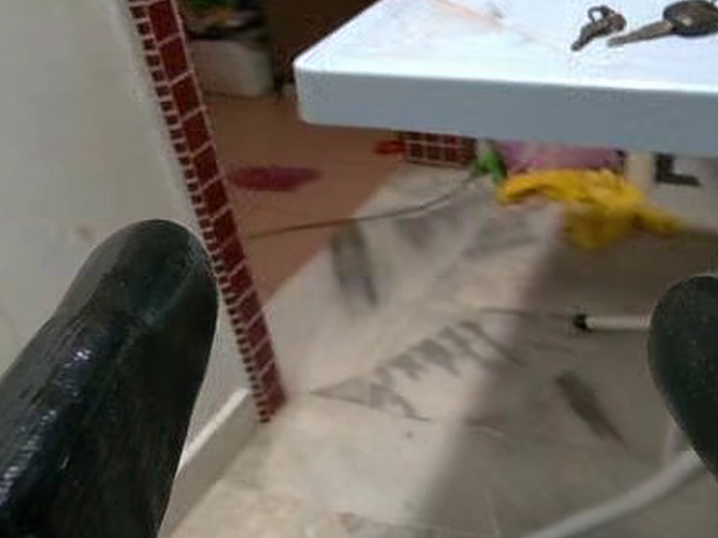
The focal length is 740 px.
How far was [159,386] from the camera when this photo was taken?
81mm

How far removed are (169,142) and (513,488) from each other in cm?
66.1

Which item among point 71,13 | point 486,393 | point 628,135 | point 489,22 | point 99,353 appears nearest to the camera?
point 99,353

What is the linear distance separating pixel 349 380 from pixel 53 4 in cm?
73.6

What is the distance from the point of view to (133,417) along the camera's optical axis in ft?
0.243

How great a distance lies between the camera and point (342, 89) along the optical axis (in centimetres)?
48.9

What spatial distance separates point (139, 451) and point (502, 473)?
1045 millimetres

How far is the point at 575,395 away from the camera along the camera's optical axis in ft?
3.798

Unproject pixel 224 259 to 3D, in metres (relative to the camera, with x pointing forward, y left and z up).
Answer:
(1.048, 0.189, 0.014)

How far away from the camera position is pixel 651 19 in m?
0.486

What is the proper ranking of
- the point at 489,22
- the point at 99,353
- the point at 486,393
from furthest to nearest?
the point at 486,393 > the point at 489,22 > the point at 99,353

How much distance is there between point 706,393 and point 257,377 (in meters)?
1.095

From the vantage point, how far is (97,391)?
0.220ft

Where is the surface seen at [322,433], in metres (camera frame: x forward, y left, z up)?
(1.173, 0.057, -0.260)

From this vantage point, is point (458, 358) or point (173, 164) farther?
point (458, 358)

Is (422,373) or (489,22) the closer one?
(489,22)

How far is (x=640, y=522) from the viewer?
0.960m

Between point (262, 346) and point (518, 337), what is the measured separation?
451 millimetres

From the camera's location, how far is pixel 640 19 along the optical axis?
489mm

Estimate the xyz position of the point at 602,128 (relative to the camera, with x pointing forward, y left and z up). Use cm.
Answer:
(42.2, -14.2, 8.2)

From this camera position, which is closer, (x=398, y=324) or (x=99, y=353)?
(x=99, y=353)

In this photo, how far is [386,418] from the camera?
3.865 ft

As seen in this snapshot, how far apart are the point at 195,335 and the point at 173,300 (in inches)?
0.42
